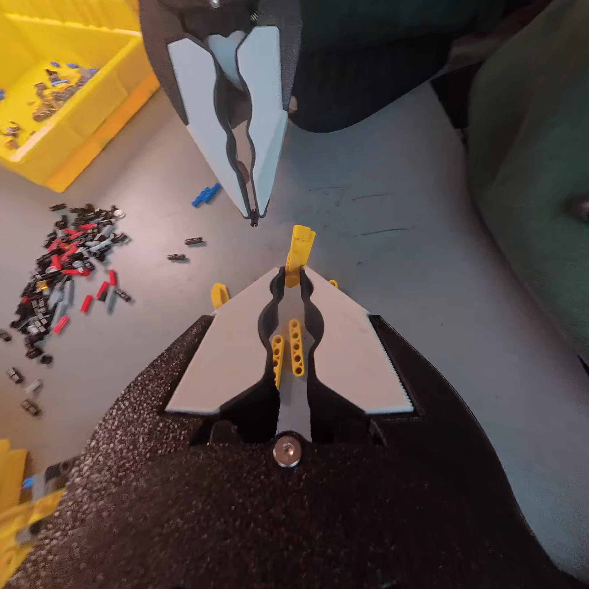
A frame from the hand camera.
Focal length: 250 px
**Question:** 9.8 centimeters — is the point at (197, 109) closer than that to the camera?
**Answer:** No.

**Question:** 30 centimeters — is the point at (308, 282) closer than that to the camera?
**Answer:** Yes.

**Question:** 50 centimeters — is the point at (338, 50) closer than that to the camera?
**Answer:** Yes.

